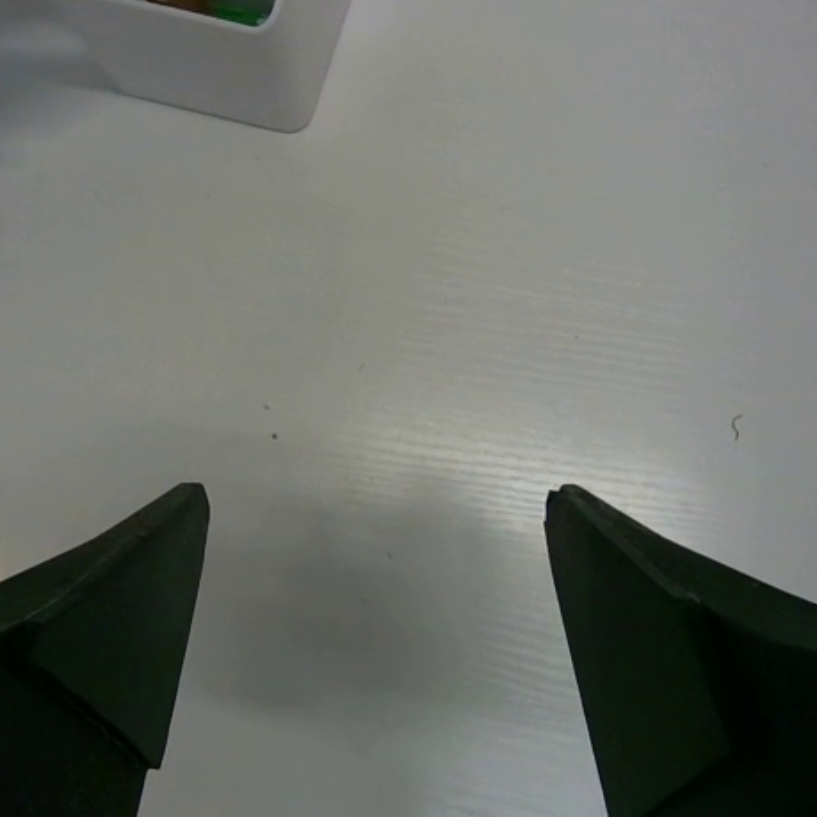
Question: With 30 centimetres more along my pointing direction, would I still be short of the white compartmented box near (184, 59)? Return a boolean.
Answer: false

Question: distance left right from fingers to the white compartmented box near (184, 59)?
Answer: left by 7 centimetres

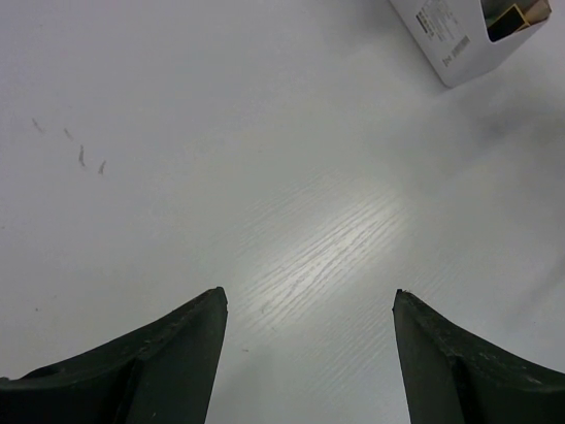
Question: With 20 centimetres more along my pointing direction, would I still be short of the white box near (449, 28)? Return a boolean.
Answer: true

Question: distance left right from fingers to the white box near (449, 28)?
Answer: right by 13 centimetres

